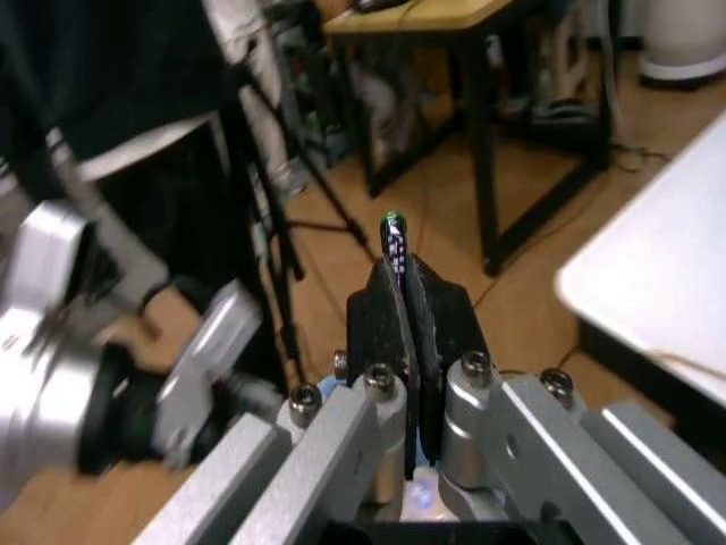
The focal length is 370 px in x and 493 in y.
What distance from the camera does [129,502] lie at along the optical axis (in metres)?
1.20

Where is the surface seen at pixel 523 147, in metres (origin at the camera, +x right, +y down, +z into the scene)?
(0.906, -0.535, 2.034)

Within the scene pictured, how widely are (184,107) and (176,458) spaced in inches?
18.23

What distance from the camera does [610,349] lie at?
0.27 meters

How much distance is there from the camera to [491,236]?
4.585 ft

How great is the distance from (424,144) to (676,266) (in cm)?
211.7

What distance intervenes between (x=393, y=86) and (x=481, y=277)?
0.92 meters

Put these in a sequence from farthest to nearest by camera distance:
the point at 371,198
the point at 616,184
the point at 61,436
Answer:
the point at 371,198 → the point at 616,184 → the point at 61,436

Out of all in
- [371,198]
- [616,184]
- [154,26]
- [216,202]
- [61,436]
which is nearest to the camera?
[61,436]

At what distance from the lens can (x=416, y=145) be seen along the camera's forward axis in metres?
2.25

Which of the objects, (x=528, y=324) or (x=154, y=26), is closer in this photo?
(x=154, y=26)

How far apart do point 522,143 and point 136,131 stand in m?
2.01

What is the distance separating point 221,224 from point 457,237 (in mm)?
1249

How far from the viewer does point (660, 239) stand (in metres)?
0.29

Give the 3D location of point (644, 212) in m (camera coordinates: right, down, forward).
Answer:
(0.246, -0.041, 0.315)

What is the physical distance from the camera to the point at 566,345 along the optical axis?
117.4 cm

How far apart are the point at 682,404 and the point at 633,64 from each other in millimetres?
2756

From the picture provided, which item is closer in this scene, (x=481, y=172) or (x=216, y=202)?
(x=216, y=202)

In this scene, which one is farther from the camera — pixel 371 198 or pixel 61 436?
pixel 371 198

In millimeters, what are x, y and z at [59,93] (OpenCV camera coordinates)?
(-405, -183, 487)

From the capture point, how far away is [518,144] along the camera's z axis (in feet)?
6.76

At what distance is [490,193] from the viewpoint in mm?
1321

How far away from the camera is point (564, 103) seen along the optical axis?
1793 millimetres
